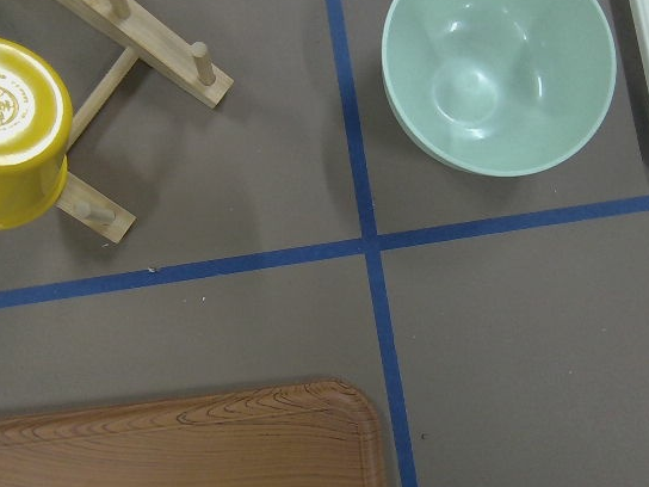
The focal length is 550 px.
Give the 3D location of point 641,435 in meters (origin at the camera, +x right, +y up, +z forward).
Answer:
(0.203, -0.123, 0.358)

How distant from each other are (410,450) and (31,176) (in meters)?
0.26

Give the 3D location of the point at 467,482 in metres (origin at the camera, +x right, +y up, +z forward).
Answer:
(0.088, -0.148, 0.347)

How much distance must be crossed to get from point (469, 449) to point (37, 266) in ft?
0.94

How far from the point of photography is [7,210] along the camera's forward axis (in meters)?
0.26

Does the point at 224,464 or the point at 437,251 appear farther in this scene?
the point at 437,251

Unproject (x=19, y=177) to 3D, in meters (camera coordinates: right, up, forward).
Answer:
(-0.131, 0.029, 0.237)

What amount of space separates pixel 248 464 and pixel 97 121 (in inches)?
8.80

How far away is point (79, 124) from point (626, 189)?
348mm

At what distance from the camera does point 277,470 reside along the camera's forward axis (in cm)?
32.1

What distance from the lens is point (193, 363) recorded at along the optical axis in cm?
33.5

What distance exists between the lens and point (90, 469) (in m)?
0.31

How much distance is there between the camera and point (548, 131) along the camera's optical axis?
0.32 m

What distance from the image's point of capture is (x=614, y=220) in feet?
1.19

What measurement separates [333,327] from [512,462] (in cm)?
14.1

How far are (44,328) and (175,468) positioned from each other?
11.3 cm

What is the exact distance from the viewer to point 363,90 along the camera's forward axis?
351 mm

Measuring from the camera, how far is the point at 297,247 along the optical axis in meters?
0.34

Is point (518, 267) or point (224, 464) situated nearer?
point (224, 464)

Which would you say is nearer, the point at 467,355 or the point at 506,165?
the point at 506,165

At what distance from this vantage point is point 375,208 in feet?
1.15
